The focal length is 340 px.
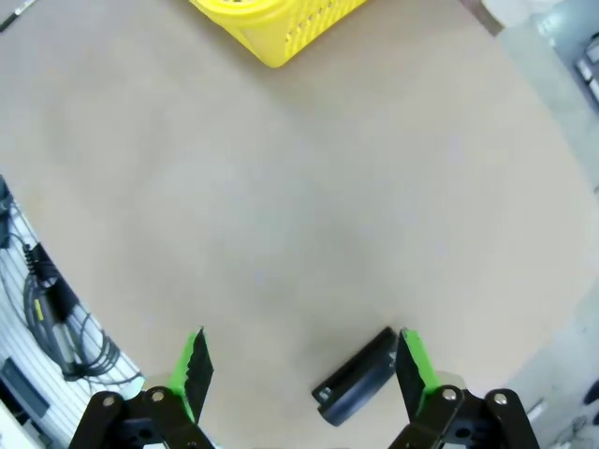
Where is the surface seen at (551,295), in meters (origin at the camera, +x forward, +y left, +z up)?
(0.350, -0.328, -0.082)

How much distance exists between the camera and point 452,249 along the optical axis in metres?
0.346

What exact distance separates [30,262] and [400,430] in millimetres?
648

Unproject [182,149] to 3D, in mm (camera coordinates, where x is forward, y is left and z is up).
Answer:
(341, 125, 88)

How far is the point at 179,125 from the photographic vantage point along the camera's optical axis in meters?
0.338

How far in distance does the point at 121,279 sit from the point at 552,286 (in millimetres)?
536

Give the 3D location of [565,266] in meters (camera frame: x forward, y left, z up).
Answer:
(0.346, -0.348, -0.045)

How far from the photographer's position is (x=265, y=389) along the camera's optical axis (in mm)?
367

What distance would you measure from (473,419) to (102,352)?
24.37 inches

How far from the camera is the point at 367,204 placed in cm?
34.3

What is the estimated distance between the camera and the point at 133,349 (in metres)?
0.366

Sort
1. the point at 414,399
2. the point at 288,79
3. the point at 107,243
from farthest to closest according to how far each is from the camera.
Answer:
the point at 107,243
the point at 288,79
the point at 414,399

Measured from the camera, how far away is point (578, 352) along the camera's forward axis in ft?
3.404

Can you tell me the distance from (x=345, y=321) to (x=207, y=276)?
0.515 ft

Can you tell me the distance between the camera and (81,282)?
1.178ft

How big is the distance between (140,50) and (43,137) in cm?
17.3

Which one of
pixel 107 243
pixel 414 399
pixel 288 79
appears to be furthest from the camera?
pixel 107 243

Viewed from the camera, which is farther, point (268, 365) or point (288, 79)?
point (268, 365)

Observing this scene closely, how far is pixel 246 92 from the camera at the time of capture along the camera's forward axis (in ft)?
1.093

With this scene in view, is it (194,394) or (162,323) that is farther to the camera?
(162,323)

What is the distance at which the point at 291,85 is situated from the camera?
33.1 cm

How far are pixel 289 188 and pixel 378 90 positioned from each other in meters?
0.141

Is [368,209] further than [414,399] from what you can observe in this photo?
Yes
